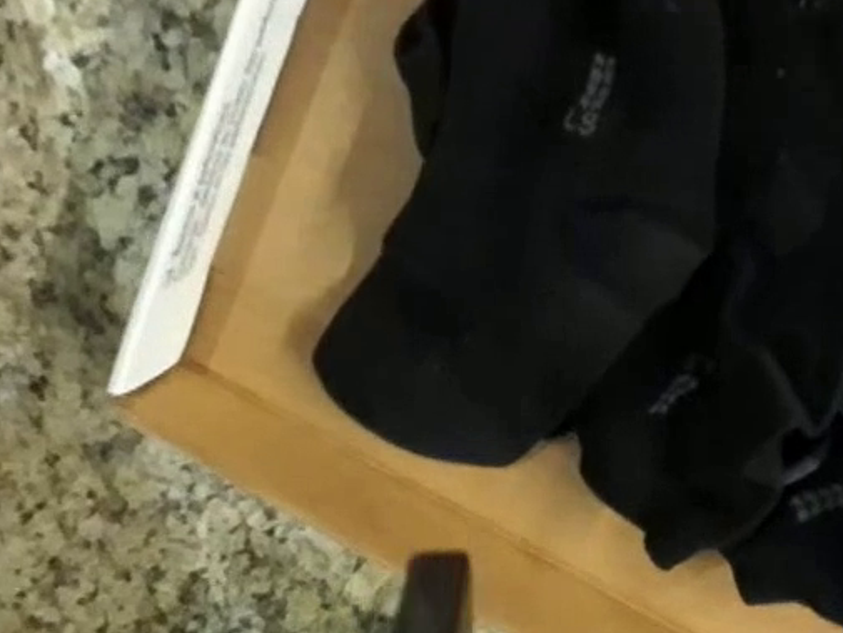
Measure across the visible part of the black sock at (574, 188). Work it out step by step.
Physical size ≈ 8.4 cm
Endpoints: (433, 143), (710, 233)
Apparent size = √((710 - 433)² + (233 - 143)²) = 291 px
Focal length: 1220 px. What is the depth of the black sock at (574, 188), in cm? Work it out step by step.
Depth = focal length · physical size / apparent size = 1220 · 8.4 / 291 = 35.2 cm
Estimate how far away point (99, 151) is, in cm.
40.3
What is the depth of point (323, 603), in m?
0.48
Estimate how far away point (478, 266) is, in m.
0.37
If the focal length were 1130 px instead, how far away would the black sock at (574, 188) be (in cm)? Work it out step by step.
Depth = focal length · physical size / apparent size = 1130 · 8.4 / 291 = 32.6 cm
